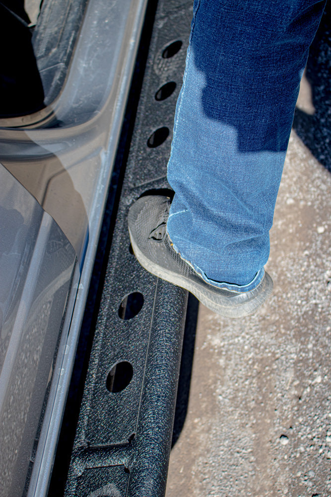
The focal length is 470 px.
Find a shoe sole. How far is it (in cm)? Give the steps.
Location: (208, 295)
Opposite edges: (134, 254), (258, 306)
Apparent span = √((258 - 134)² + (306 - 254)²) = 134 px
Real span ≈ 22.4 cm
Distance from the camera = focal length × real span / apparent span = 470 × 22.4 / 134 = 78.6 cm
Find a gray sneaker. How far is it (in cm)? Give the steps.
Location: (176, 267)
Opposite edges: (128, 216), (250, 313)
Apparent span = √((250 - 128)² + (313 - 216)²) = 156 px
Real span ≈ 26.7 cm
Distance from the camera = focal length × real span / apparent span = 470 × 26.7 / 156 = 80.4 cm
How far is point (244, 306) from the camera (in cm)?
77.3
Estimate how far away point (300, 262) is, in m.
1.056
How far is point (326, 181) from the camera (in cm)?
111.3
